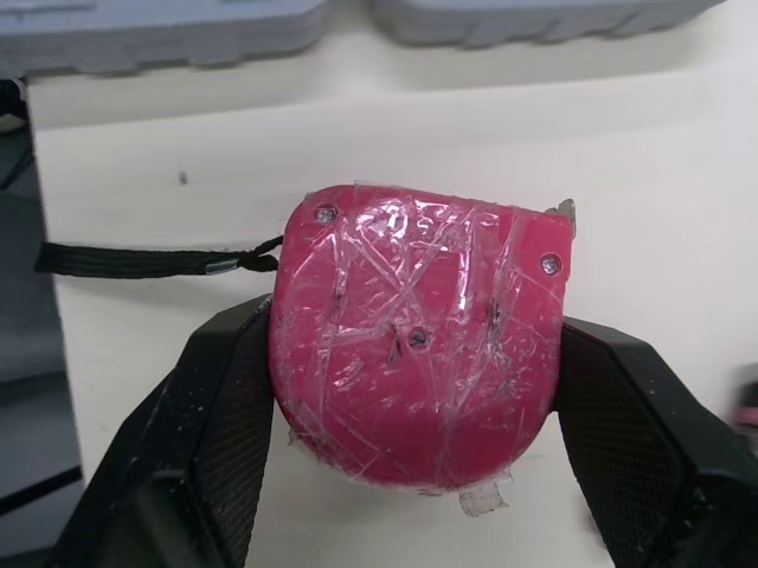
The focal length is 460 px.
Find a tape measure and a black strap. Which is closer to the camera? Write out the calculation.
Tape measure: at (413, 343), depth ≈ 8.3 cm
Black strap: at (142, 259), depth ≈ 11.3 cm
Depths: 8.3 < 11.3
Closer to the camera: tape measure
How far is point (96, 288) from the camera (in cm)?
11.1
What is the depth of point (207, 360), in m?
0.071
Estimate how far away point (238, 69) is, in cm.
12.3
